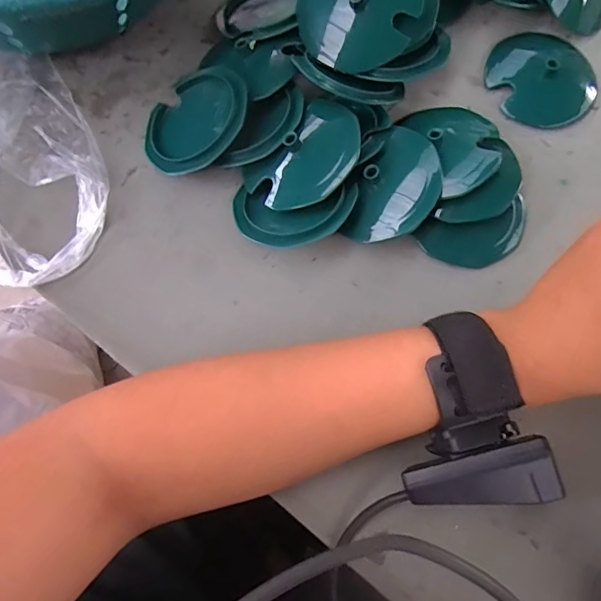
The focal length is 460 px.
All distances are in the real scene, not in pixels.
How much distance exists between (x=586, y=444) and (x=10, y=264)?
1.165ft

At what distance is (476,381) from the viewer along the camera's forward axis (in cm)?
19.8

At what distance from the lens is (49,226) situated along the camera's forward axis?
0.974ft

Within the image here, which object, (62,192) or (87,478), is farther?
(62,192)

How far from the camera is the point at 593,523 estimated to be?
0.843 ft

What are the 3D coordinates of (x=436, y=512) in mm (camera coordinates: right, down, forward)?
(74, 115, 252)

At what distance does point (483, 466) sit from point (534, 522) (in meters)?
0.067

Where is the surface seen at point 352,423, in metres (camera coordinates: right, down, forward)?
(0.024, 0.055, 0.209)

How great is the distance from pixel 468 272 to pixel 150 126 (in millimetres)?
231

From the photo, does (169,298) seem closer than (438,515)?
No

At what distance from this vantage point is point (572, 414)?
26.5 cm

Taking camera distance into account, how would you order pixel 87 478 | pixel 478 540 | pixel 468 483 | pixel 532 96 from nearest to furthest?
pixel 87 478
pixel 468 483
pixel 478 540
pixel 532 96

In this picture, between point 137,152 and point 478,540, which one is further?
point 137,152

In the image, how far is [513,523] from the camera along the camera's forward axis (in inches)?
9.94

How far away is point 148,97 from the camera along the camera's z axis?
1.056 ft

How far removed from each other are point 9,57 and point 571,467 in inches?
17.15

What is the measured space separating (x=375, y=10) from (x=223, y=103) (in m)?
0.146

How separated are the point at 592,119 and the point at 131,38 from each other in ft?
1.060

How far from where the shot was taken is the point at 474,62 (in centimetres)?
32.5

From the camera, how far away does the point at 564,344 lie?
0.197 m

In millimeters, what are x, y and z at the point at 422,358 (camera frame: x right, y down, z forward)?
(56, 27, 213)

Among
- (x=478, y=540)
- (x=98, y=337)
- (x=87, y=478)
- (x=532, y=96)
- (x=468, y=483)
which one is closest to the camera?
(x=87, y=478)

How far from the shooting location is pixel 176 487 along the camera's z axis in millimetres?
210
